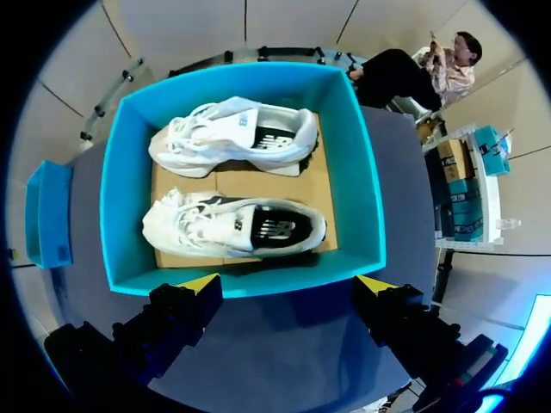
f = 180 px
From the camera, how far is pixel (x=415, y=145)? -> ~15.3 in.
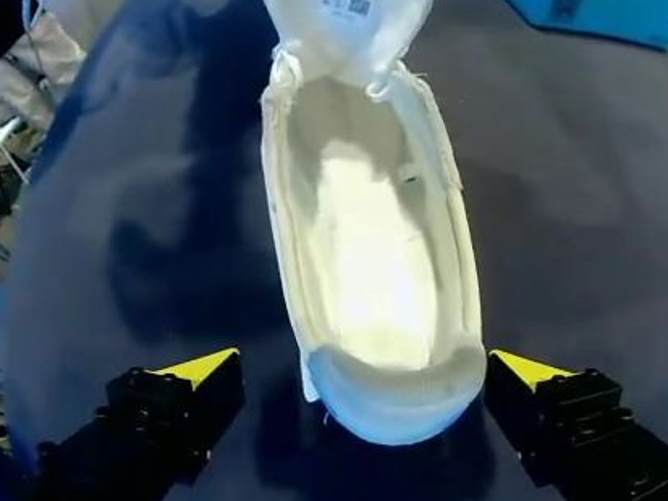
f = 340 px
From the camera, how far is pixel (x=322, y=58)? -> ~6.1 in.
